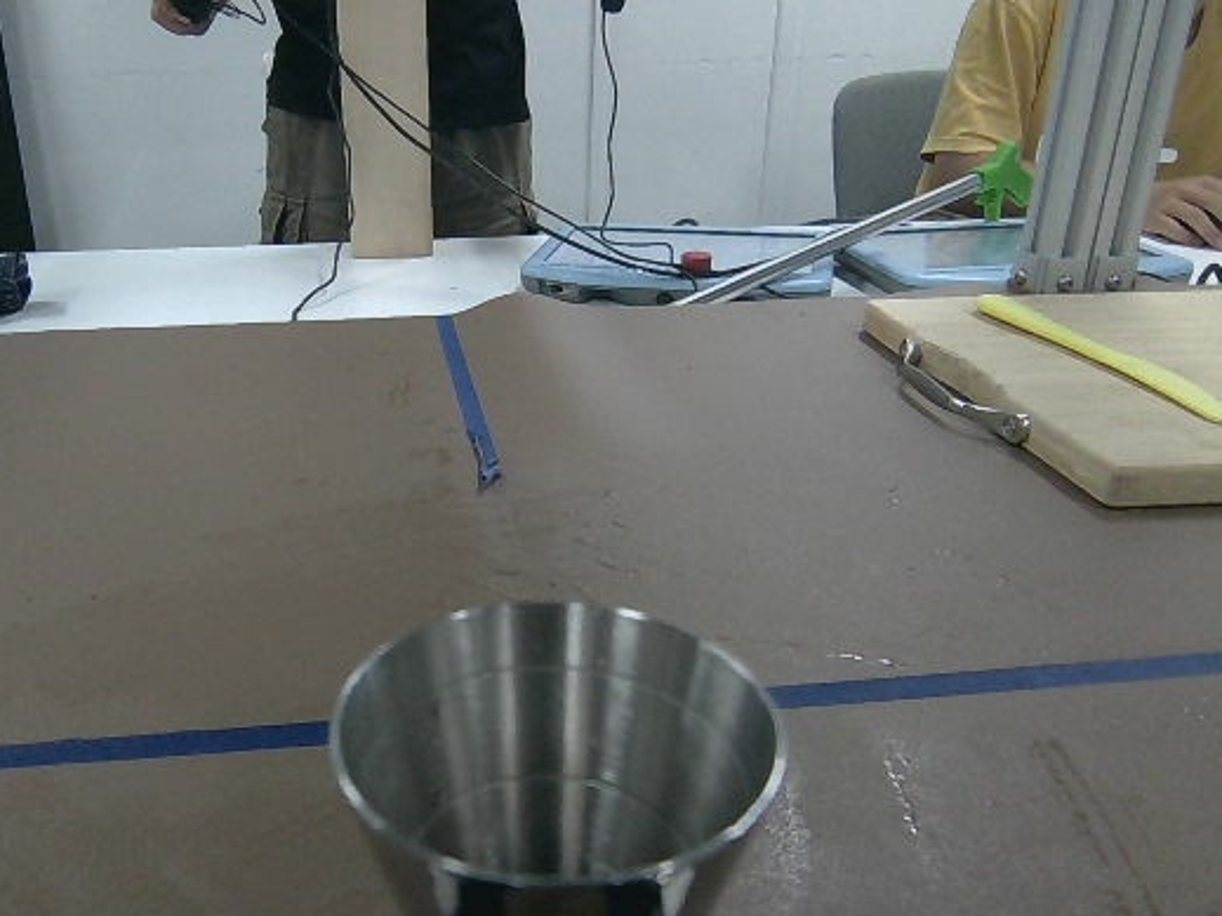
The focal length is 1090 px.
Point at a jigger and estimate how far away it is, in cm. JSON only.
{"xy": [559, 771], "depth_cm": 16.3}
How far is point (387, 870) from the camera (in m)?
0.140
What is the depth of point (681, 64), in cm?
244.9
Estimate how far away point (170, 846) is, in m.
0.262
